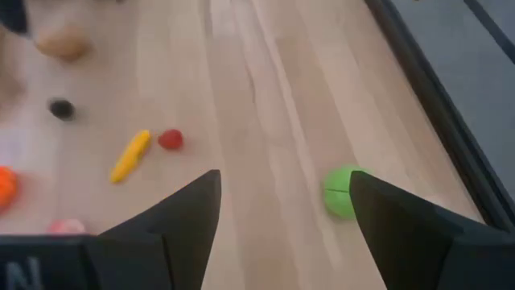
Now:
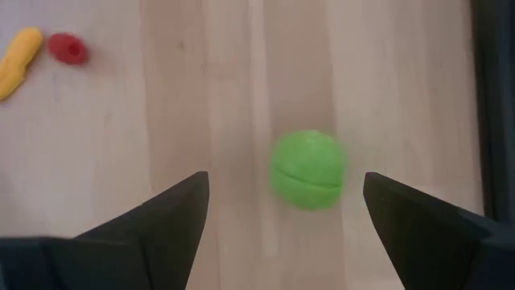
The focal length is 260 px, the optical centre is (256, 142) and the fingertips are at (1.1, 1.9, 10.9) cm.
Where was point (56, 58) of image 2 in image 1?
[162, 148]
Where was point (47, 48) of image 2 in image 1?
[156, 142]
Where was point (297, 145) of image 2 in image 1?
[340, 171]
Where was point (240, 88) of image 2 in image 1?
[289, 150]
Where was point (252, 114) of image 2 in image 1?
[301, 165]
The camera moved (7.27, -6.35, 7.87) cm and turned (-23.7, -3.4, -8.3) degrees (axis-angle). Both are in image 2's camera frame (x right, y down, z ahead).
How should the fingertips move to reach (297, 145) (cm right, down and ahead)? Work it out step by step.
Same point in image 1: (340, 171)
Lens distortion: small
With the camera's turn undone = (340, 171) rotated by (23.7, 3.4, 8.3) degrees = (363, 75)
Shift in y = 75 - 145 = -70 px
Pixels from centre = 75 - 142 = -67 px
Depth = (focal length * move down - pixels from centre * move ahead) / shift = (260 * (-6.35) - (-67) * 7.87) / (-70) = (-1651 - (-527.29)) / (-70) = -1123.71 / (-70) = 16.1 cm
Right of the camera = (x - centre x) * depth / focal length = (297 - 256) * 16.1 / 260 = 2.5 cm
Down from the camera = (y - centre y) * depth / focal length = (145 - 142) * 16.1 / 260 = 0.2 cm
From the fingertips = (right, down, depth) - fingertips = (2.5, 0.2, 16.1) - (1.1, 1.9, 10.9) = (1.4, -1.7, 5.2) cm
Would the fingertips close on that exact spot? no
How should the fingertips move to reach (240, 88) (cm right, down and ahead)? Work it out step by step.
Same point in image 1: (289, 150)
Lens distortion: small
With the camera's turn undone = (289, 150) rotated by (23.7, 3.4, 8.3) degrees = (315, 44)
Shift in x = 315 - 240 = 75 px
Pixels from centre = 315 - 256 = 59 px
Depth = (focal length * move right - pixels from centre * move ahead) / shift = (260 * 7.27 - 59 * 7.87) / 75 = (1890.2 - 464.33) / 75 = 1425.87 / 75 = 19.0 cm
Right of the camera = (x - centre x) * depth / focal length = (240 - 256) * 19.0 / 260 = -1.2 cm
Down from the camera = (y - centre y) * depth / focal length = (88 - 142) * 19.0 / 260 = -3.9 cm
From the fingertips = (right, down, depth) - fingertips = (-1.2, -3.9, 19.0) - (1.1, 1.9, 10.9) = (-2.3, -5.8, 8.1) cm
Would the fingertips close on that exact spot? no
